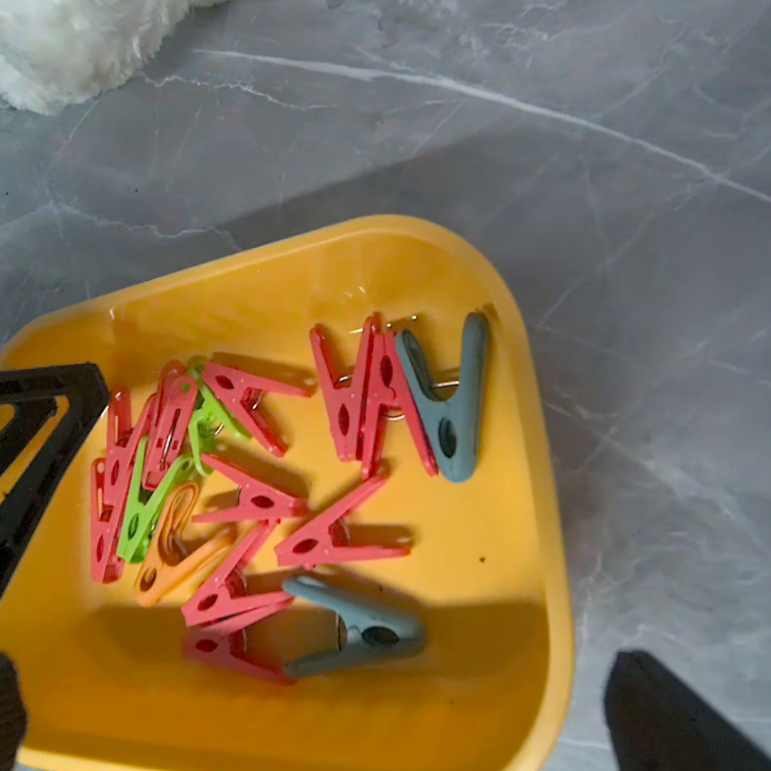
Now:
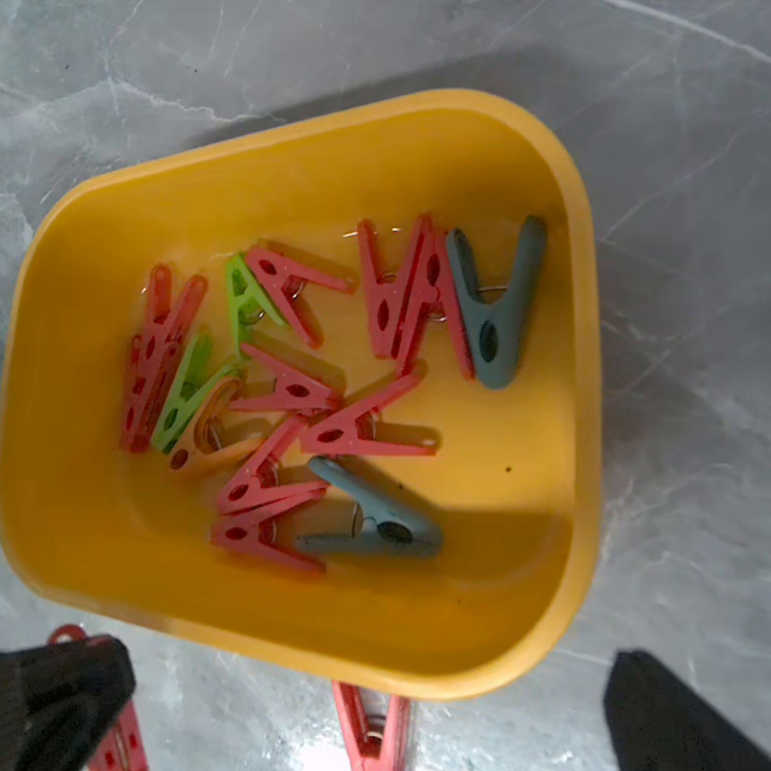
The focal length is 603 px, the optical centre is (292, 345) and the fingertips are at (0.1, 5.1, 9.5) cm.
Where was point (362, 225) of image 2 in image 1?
[314, 331]
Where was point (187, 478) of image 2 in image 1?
[158, 598]
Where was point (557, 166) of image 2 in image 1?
[483, 273]
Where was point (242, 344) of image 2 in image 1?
[204, 456]
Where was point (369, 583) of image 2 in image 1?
[359, 695]
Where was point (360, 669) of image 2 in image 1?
out of view
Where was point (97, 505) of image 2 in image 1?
[74, 643]
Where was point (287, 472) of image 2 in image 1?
[257, 580]
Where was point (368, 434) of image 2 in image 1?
[342, 540]
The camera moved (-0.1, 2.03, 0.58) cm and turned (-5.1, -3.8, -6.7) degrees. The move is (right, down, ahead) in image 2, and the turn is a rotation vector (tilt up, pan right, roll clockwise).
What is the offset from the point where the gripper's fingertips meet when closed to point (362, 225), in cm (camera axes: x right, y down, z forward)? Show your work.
Match in image 1: (314, 331)
Lens distortion: small, but non-square pixels can throw off triangulation
Depth by eye: about 25.2 cm
Right of the camera: about 2.9 cm
Down from the camera: about -4.7 cm
Offset = (right, down, depth) - fingertips = (2.9, -4.7, 25.2) - (0.1, 5.1, 9.5) = (2.8, -9.8, 15.7) cm
Would closing now pinch that exact spot? no
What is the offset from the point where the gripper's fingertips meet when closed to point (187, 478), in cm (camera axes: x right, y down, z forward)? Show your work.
Match in image 1: (158, 598)
Lens distortion: small, but non-square pixels can throw off triangulation
Depth by eye: about 28.0 cm
Right of the camera: about -4.9 cm
Down from the camera: about 5.8 cm
Offset = (right, down, depth) - fingertips = (-4.9, 5.8, 28.0) - (0.1, 5.1, 9.5) = (-5.0, 0.7, 18.5) cm
Would closing now pinch that exact spot? no
